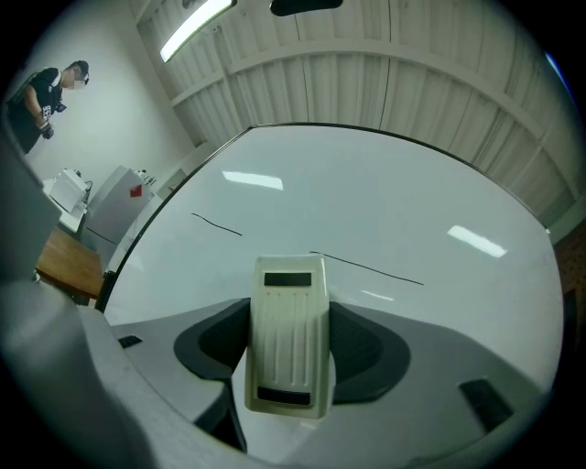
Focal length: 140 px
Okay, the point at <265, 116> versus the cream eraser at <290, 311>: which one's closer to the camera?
Closer: the cream eraser at <290, 311>
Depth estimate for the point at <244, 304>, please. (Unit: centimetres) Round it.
About 8 cm from the camera.
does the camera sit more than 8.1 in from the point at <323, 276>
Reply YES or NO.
NO
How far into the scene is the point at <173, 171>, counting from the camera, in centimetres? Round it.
Close to 148 cm.
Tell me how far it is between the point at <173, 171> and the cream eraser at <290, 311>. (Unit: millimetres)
About 2395 mm.
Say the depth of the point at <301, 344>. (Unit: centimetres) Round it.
Somewhere near 7 cm.
